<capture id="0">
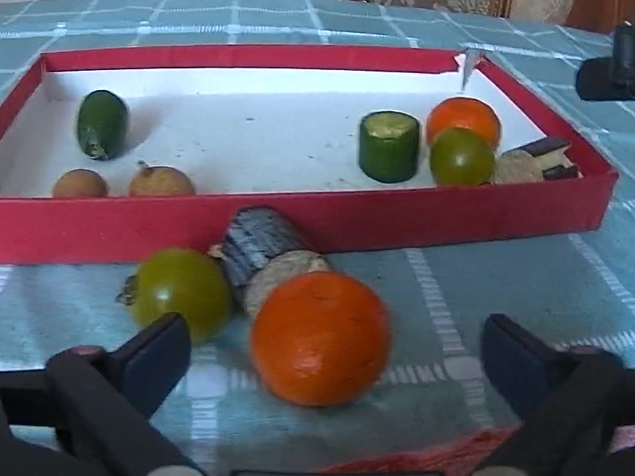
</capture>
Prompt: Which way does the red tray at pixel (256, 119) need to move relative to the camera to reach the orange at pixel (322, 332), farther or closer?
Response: closer

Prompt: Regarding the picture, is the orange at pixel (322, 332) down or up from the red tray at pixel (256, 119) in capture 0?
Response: down

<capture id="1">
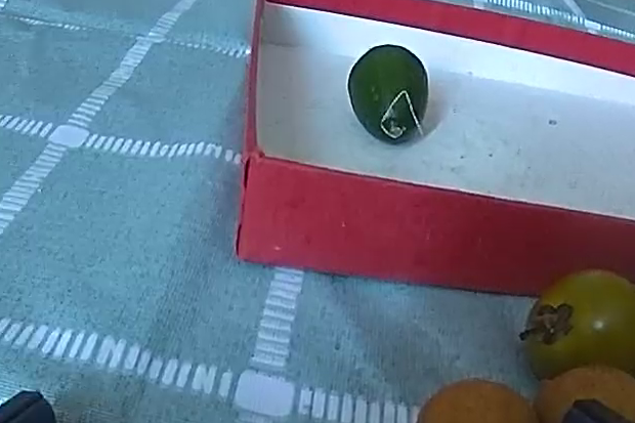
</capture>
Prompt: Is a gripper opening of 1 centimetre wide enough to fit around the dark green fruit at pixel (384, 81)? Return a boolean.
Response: false

